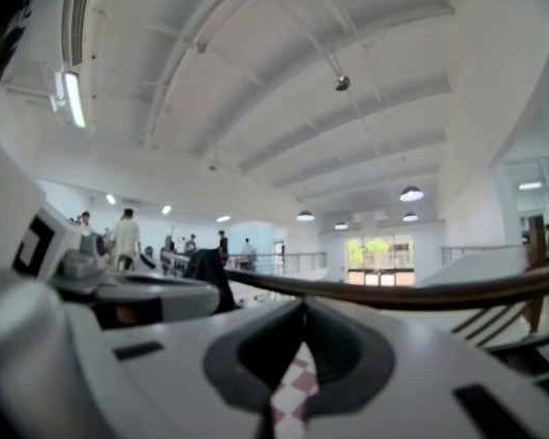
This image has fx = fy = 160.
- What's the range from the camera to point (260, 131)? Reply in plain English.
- It's about 10.5 feet away.
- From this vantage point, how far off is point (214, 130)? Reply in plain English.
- 10.2 feet, roughly.
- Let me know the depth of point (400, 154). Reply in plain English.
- Roughly 9.9 feet from the viewpoint.
